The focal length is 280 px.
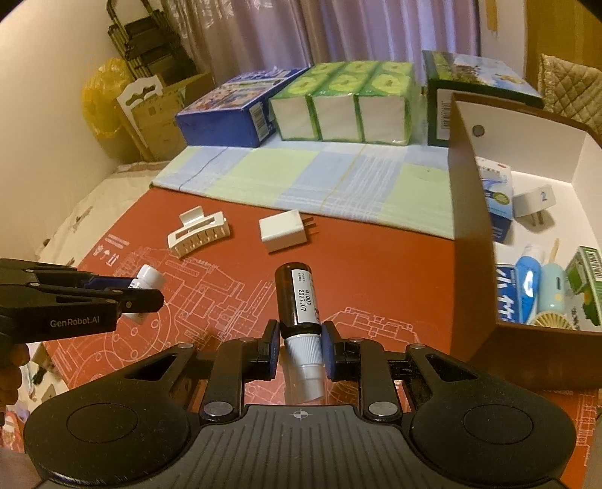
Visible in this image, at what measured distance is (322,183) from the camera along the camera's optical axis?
15.86 inches

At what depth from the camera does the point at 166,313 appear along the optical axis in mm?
312

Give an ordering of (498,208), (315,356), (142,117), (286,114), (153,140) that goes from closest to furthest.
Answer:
(315,356) < (498,208) < (286,114) < (142,117) < (153,140)

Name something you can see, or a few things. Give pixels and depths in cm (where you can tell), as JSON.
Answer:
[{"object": "white wall", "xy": [49, 124]}, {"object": "yellow bag", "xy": [100, 101], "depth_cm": 106.6}, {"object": "dark folded stepladder", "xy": [150, 41], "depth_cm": 125.3}]

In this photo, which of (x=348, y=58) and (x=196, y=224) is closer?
(x=196, y=224)

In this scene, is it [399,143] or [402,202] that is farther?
[399,143]

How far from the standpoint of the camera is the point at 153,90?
4.118ft

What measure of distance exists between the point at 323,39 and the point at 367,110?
116.2 centimetres

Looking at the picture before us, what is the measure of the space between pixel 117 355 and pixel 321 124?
1.577 ft

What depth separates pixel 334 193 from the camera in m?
0.380

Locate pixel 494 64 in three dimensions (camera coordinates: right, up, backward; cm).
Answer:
(39.7, 40.0, -36.3)

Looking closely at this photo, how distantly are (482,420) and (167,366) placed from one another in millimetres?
90

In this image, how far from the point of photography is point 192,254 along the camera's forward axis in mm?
370

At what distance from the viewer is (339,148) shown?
1.510ft

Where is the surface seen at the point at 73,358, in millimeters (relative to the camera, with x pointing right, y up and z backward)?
(-326, -140, -288)

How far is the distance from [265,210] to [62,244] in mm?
1383

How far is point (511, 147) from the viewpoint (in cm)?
30.9

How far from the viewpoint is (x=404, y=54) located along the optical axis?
3.436ft
